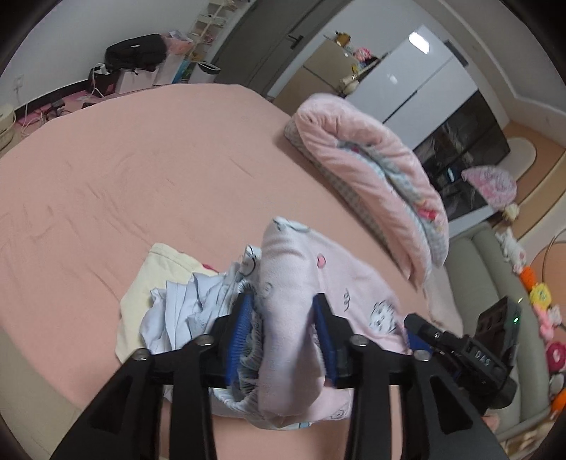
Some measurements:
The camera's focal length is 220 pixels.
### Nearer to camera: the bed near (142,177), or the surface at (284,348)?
the surface at (284,348)

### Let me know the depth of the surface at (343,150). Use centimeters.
72.8 cm

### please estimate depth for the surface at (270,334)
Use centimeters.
11.3 cm

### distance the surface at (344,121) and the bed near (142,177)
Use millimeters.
659 mm

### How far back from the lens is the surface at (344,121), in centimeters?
66.4 cm

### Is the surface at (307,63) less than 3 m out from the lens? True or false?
true

